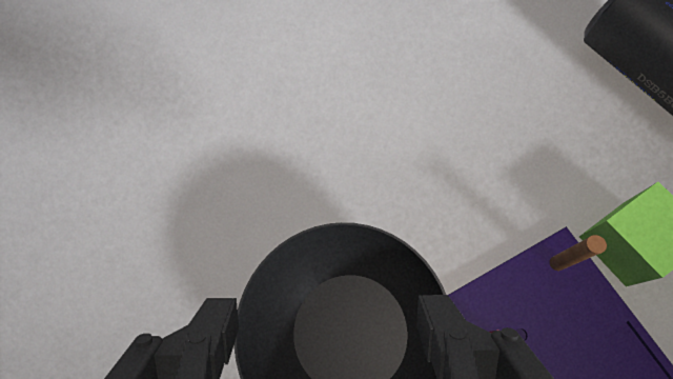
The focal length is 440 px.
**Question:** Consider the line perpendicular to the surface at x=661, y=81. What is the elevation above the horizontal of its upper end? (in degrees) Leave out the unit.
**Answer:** 12

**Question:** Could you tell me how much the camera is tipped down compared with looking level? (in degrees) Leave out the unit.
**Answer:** 70

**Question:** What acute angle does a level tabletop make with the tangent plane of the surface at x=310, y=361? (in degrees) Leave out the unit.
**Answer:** 0

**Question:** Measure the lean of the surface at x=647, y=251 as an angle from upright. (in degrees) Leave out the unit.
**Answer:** 89

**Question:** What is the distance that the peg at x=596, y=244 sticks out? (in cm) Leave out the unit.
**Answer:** 6

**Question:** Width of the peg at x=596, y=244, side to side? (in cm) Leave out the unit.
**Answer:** 1

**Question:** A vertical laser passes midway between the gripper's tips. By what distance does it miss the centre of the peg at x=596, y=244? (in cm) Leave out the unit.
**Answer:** 13

